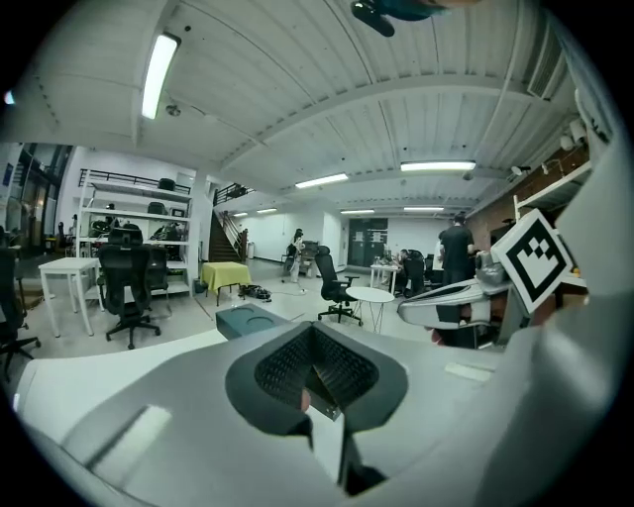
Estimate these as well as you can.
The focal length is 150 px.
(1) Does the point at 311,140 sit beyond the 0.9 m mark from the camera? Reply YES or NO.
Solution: YES
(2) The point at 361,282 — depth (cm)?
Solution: about 431.4 cm
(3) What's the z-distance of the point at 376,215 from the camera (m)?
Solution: about 5.434 m
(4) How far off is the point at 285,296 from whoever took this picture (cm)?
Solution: about 305.3 cm
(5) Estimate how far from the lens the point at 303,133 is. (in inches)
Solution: about 78.6 in
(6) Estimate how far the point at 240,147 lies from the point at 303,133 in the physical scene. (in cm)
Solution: about 127.0 cm
